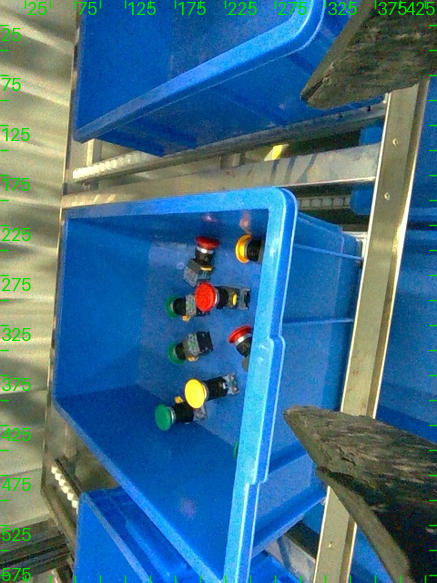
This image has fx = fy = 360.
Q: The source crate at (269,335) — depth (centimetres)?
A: 28.3
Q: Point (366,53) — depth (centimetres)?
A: 8.1
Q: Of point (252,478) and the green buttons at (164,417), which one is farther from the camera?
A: green buttons at (164,417)
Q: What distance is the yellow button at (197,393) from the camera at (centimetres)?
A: 50.9
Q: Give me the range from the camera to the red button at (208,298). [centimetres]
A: 50.9
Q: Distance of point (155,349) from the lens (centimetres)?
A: 71.2
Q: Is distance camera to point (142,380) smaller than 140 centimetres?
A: Yes.
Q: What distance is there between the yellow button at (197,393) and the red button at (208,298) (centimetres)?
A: 13.3
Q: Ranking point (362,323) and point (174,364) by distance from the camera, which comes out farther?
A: point (174,364)
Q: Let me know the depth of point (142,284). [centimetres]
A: 73.2
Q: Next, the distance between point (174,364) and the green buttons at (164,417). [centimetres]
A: 12.4
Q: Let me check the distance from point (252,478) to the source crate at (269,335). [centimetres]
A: 11.7
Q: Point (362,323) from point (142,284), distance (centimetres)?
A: 48.1
